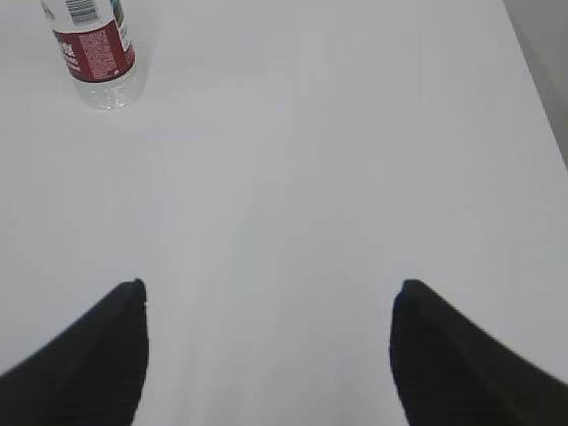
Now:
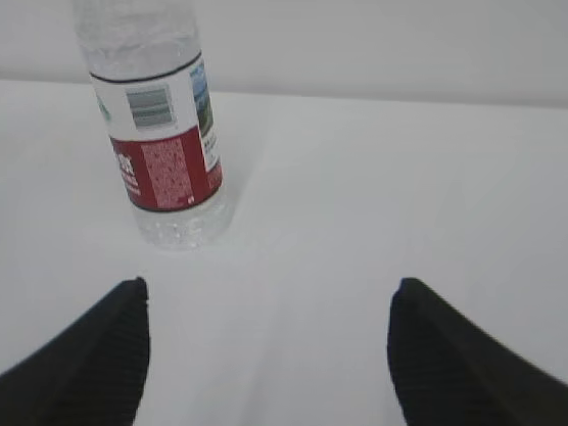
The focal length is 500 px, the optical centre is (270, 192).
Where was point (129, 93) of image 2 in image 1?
[67, 1]
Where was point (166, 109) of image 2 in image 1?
[92, 10]
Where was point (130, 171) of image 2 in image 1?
[71, 54]
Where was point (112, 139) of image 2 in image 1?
[56, 32]
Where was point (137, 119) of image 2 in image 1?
[74, 18]
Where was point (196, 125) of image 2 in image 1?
[114, 19]
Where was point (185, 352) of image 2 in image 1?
[129, 167]
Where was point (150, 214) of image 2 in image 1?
[88, 83]
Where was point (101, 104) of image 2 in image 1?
[46, 8]
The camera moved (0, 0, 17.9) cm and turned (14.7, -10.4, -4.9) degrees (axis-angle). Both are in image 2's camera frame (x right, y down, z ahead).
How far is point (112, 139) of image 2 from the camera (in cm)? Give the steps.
Same point in image 1: (56, 32)
Lens distortion: small
Without the rotation = (56, 32) rotated by (-14.7, 10.4, 4.9) degrees = (172, 158)
Shift in x = 172 - 112 = 60 px
Pixels from centre = 172 - 270 = -98 px
Depth = (focal length * move right - pixels from centre * move ahead) / shift = (500 * 0 - (-98) * 17.9) / 60 = (0 - (-1754.2)) / 60 = 1754.2 / 60 = 29.2 cm
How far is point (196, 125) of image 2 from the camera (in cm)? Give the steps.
Same point in image 1: (114, 19)
Lens distortion: small
Without the rotation = (114, 19) rotated by (-14.7, 10.4, 4.9) degrees = (224, 150)
Shift in x = 224 - 196 = 28 px
Pixels from centre = 224 - 270 = -46 px
Depth = (focal length * move right - pixels from centre * move ahead) / shift = (500 * 0 - (-46) * 17.9) / 28 = (0 - (-823.4)) / 28 = 823.4 / 28 = 29.4 cm
